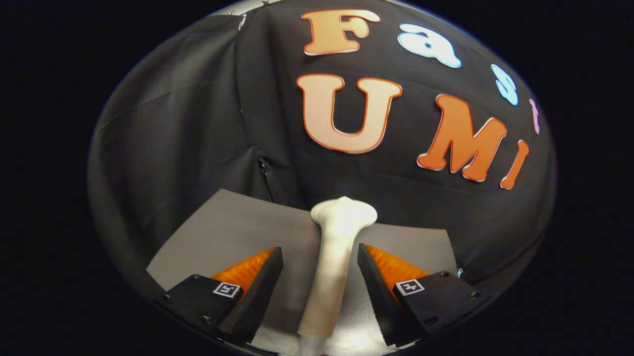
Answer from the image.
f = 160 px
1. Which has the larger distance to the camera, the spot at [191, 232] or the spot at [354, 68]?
spot at [354, 68]
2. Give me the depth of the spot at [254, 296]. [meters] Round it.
0.07
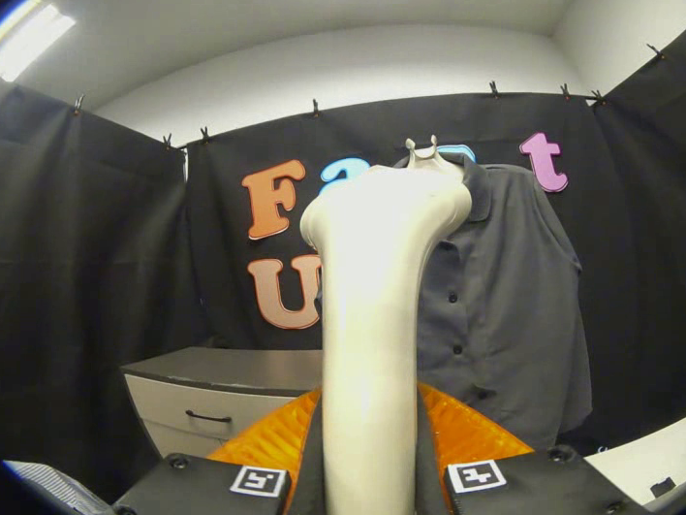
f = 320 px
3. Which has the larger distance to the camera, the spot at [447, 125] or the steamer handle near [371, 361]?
spot at [447, 125]
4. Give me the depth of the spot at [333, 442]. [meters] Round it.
0.09
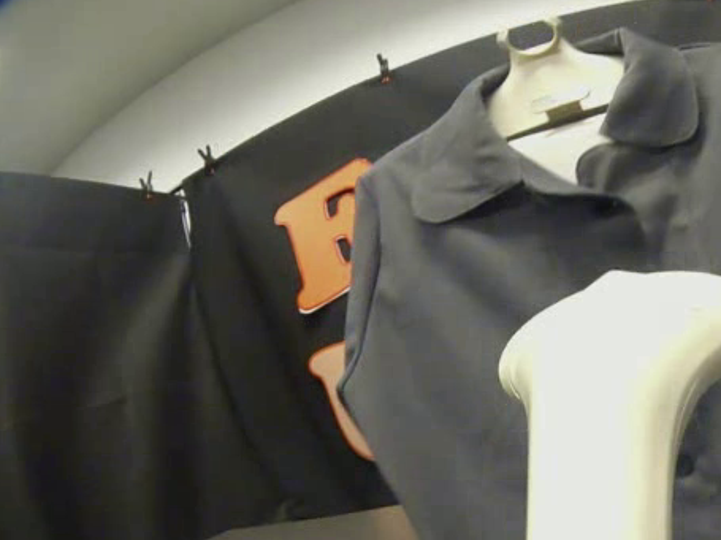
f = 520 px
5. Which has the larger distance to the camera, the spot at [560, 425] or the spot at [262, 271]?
spot at [262, 271]
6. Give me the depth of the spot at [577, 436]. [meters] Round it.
0.11
